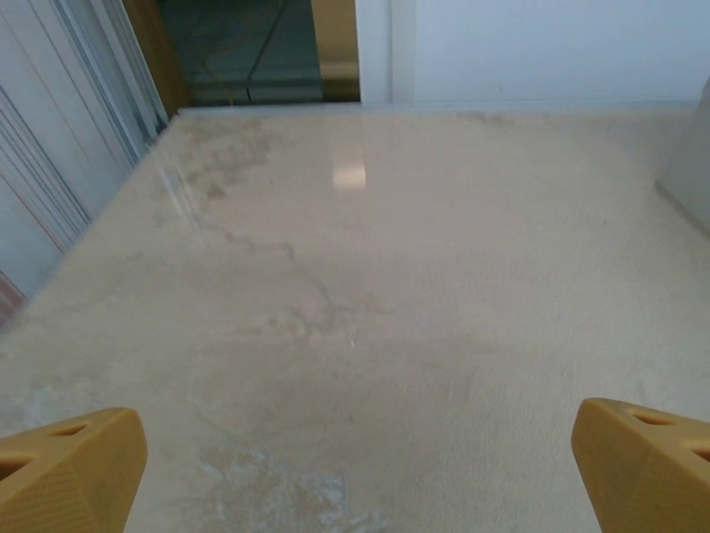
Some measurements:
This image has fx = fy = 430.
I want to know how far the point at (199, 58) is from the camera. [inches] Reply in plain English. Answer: The point at (199, 58) sits about 102 inches away.
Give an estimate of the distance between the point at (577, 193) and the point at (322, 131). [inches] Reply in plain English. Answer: Around 9 inches, point to point.
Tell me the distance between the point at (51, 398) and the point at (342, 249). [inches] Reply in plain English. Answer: About 8 inches.
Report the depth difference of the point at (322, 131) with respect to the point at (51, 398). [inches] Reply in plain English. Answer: By about 7 inches.
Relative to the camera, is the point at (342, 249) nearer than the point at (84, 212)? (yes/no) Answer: yes
